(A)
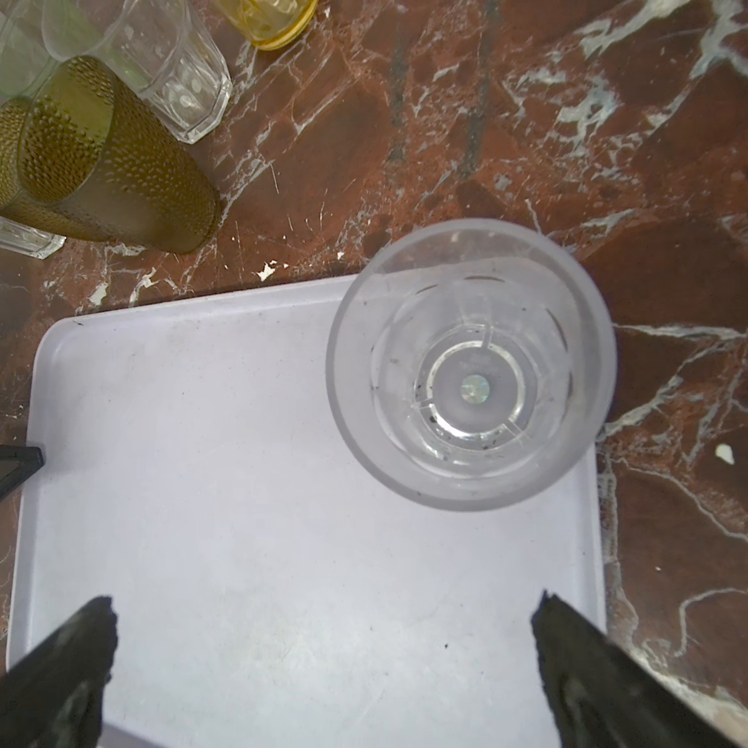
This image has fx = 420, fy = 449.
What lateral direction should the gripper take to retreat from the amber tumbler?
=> Right.
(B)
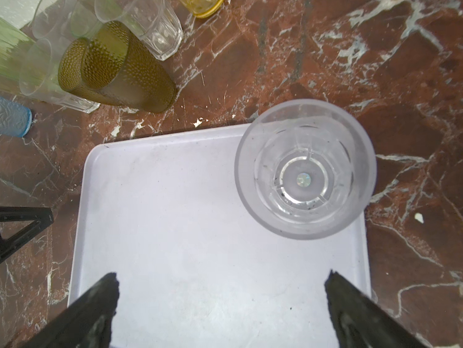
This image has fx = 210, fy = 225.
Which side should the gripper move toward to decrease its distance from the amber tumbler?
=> Left.
